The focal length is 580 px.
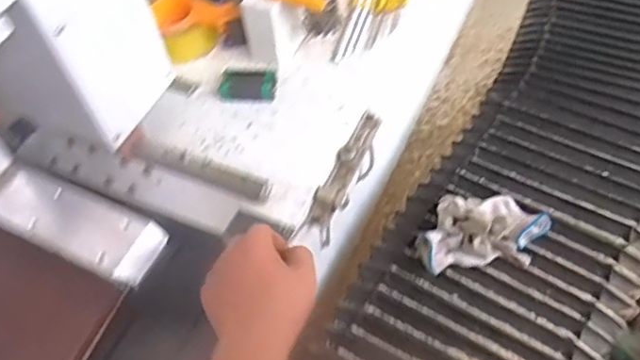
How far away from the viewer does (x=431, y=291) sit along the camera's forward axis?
82.9cm

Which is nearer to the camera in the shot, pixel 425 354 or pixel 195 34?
pixel 425 354

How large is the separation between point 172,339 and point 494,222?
46.8 cm

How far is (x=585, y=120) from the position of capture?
3.132 ft

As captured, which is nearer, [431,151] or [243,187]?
[243,187]

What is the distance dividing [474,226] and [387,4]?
0.382 m

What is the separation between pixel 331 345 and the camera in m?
0.798

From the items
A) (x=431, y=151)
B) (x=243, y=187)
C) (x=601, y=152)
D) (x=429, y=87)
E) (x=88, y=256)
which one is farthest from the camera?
(x=429, y=87)

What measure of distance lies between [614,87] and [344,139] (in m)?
0.502

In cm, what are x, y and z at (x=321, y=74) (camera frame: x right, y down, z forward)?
(0.3, -15.8, 86.6)

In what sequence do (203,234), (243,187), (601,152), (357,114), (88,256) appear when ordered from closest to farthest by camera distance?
(88,256) < (203,234) < (243,187) < (357,114) < (601,152)

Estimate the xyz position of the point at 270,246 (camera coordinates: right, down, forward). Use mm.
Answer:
(-43, 59, 508)

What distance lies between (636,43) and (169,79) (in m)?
0.831

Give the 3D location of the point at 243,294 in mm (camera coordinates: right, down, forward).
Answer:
(-63, 95, 477)

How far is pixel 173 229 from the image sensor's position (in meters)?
0.665

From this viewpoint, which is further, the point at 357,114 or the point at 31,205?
the point at 357,114

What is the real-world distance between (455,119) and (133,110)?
707mm

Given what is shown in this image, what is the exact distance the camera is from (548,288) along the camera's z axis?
81.8 cm

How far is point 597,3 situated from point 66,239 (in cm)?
106.0

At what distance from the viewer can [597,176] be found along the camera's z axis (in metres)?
0.893

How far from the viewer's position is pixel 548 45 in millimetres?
1064

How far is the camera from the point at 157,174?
72.8 cm

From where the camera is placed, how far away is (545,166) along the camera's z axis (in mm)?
928
